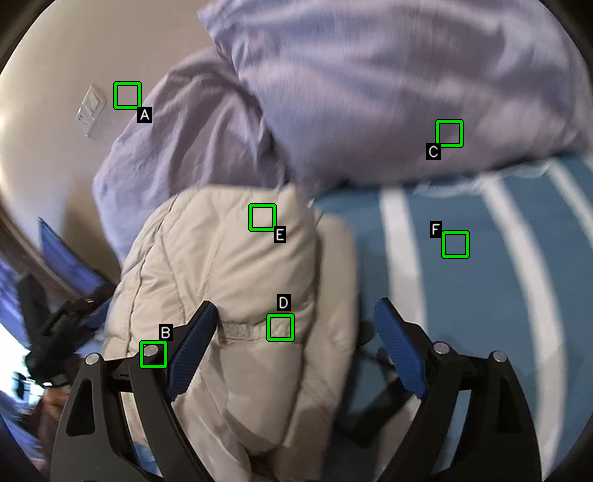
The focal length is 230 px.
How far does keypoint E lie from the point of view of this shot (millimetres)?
138
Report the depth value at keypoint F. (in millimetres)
187
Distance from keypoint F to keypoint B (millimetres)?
247
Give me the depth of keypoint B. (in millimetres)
62
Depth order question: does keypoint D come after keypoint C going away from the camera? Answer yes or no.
no
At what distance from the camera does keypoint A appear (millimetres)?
347
